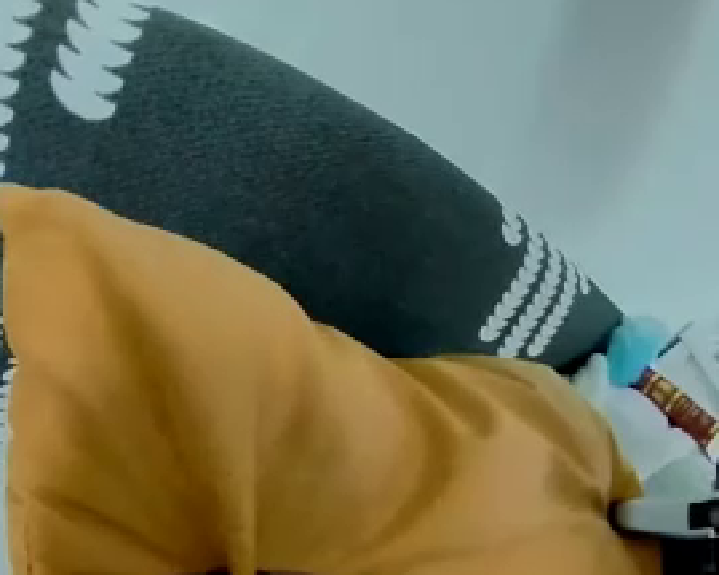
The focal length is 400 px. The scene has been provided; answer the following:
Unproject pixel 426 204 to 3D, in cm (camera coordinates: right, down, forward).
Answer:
(6.7, -8.2, 42.2)

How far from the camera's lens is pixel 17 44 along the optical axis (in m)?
0.18

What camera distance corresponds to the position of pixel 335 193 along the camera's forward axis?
358 mm

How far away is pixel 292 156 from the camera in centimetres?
32.3

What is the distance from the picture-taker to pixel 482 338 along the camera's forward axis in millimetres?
568

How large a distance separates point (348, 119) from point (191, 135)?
137 mm

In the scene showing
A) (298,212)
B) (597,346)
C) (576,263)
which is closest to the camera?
(298,212)

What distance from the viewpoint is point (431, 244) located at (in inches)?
17.54

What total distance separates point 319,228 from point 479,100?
241mm

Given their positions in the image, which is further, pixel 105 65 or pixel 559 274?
pixel 559 274

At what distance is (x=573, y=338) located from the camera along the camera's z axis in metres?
0.72

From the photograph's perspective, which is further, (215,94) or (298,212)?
(298,212)

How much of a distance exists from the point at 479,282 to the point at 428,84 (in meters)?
0.23

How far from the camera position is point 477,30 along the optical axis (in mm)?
398

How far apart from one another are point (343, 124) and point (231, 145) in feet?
0.33

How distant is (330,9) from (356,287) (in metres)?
0.25

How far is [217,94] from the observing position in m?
0.27

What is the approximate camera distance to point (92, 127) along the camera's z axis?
229 millimetres

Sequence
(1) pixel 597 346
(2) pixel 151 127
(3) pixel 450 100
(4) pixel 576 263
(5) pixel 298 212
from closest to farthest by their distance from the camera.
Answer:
(2) pixel 151 127 < (5) pixel 298 212 < (3) pixel 450 100 < (4) pixel 576 263 < (1) pixel 597 346

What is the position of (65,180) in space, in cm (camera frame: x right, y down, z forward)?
(-19.3, -8.4, 22.9)

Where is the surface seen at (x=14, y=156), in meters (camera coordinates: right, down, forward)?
(-0.216, -0.101, 0.204)

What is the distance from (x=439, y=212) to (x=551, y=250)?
0.845 feet
